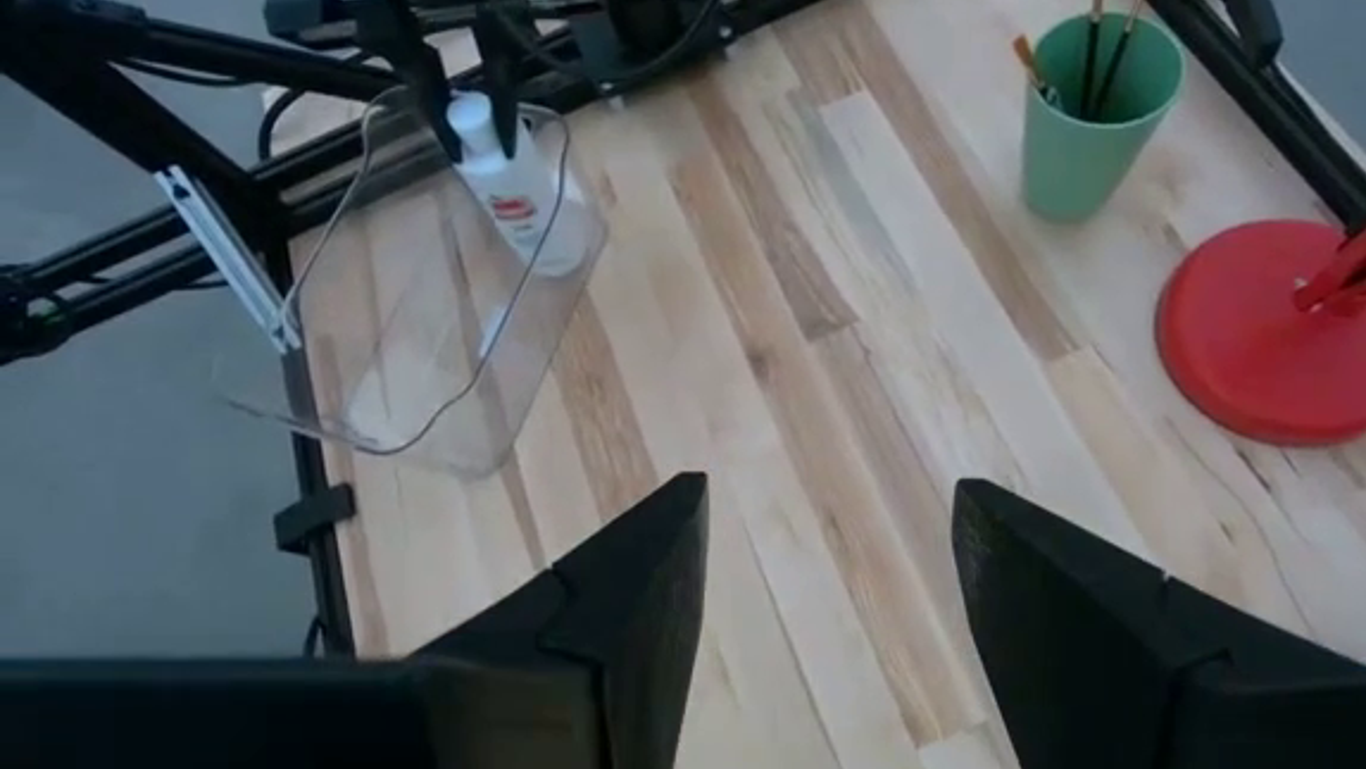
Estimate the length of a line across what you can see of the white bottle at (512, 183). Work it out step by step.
Physical size ≈ 5.0 cm
Opposite edges: (482, 201), (548, 164)
Apparent size = √((548 − 482)² + (201 − 164)²) = 76 px
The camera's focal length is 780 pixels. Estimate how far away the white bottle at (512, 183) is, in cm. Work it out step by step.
Depth = focal length × physical size ÷ apparent size = 780 × 5.0 ÷ 76 = 51.3 cm
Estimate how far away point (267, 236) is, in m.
0.645
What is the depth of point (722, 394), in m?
0.545
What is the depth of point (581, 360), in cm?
57.3
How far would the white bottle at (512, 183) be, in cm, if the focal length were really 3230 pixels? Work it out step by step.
Depth = focal length × physical size ÷ apparent size = 3230 × 5.0 ÷ 76 = 212.5 cm
